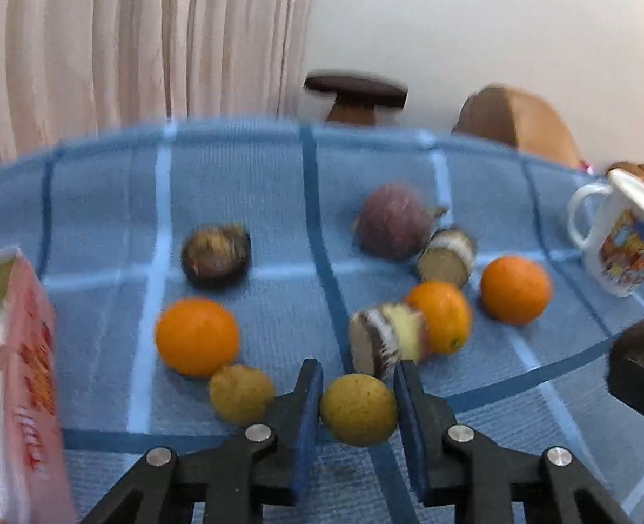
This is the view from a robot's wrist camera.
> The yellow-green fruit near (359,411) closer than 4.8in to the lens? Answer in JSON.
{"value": true}
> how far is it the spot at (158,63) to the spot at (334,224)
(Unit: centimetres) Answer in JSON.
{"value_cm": 117.9}
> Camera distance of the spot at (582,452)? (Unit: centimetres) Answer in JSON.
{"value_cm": 11.5}
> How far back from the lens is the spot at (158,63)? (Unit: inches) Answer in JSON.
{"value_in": 37.5}
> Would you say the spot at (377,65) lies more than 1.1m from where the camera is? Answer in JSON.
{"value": true}
